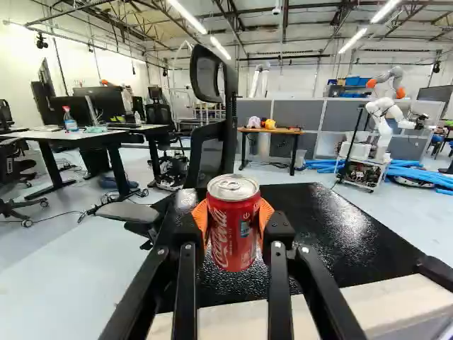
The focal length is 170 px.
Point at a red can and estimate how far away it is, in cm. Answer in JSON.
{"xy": [233, 196], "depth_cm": 16.5}
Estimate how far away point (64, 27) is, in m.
4.680
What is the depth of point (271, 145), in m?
3.315
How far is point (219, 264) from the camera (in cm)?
19.9
